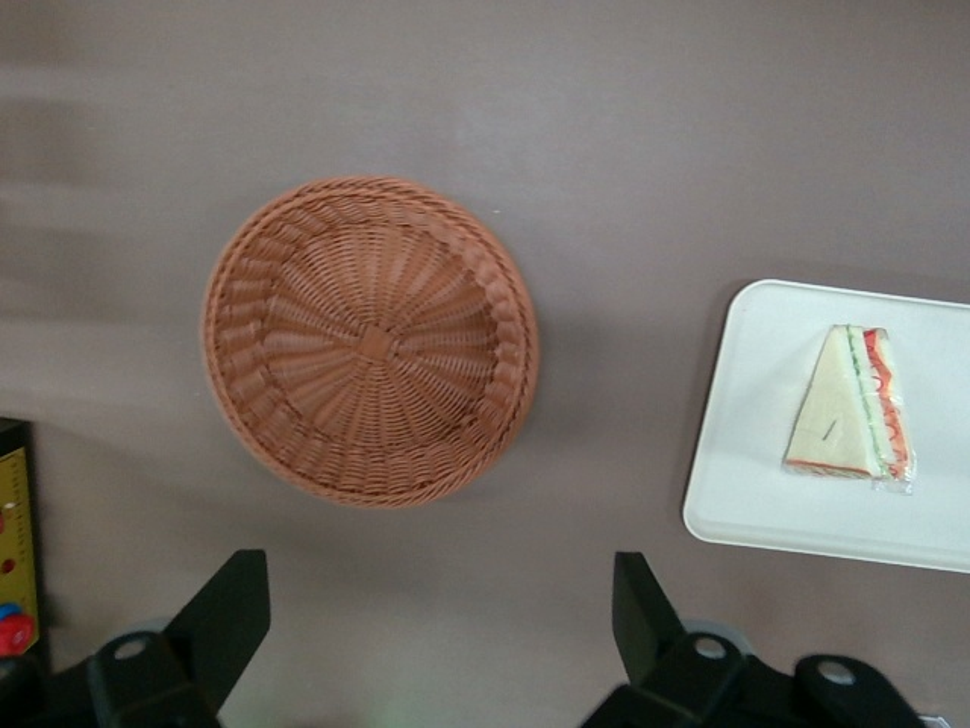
Looking at this photo directly, which side of the picture is the tray near (743, 501) on, right or left?
right

Which way should the tray near (743, 501) be pushed to move it toward the middle of the photo, left or right?
left

